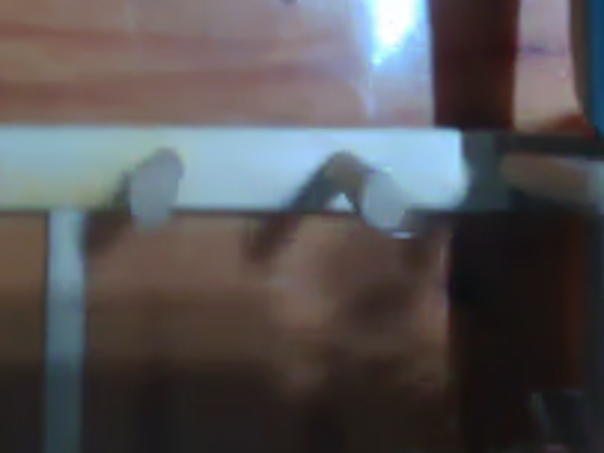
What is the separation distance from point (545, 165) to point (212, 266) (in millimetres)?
100

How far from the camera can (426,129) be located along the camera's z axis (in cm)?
34.3

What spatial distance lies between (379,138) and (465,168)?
0.022 meters

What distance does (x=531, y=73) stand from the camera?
344 millimetres

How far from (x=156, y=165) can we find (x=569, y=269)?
0.116 metres

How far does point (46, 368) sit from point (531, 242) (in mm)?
125

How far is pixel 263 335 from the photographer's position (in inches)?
13.52

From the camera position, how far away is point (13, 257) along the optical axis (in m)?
0.338

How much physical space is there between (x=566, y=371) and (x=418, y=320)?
0.041 metres

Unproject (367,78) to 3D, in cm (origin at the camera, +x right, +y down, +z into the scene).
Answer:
(1.7, -3.8, 34.1)

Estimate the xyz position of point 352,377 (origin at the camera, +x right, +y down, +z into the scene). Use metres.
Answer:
(0.013, 0.038, 0.345)

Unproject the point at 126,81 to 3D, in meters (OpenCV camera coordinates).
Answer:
(-0.044, -0.036, 0.338)

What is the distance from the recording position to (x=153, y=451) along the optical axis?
13.51 inches

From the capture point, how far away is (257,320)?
34.3 centimetres

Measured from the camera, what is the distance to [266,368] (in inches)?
13.54

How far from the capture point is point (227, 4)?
1.110ft

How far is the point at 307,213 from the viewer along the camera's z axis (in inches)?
13.45

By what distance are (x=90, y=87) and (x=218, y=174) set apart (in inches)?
1.66
